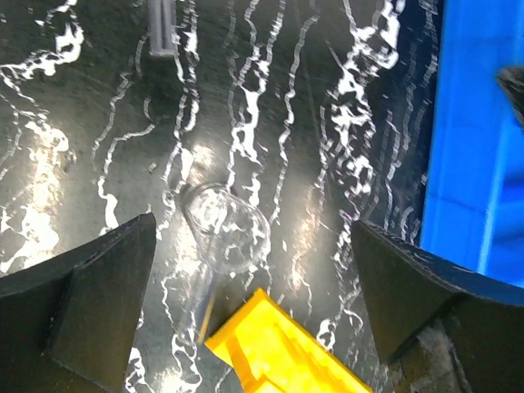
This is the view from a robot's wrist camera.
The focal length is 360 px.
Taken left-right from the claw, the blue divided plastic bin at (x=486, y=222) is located 21.7 cm right.
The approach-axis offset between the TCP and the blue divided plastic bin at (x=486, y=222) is 10.4 cm.
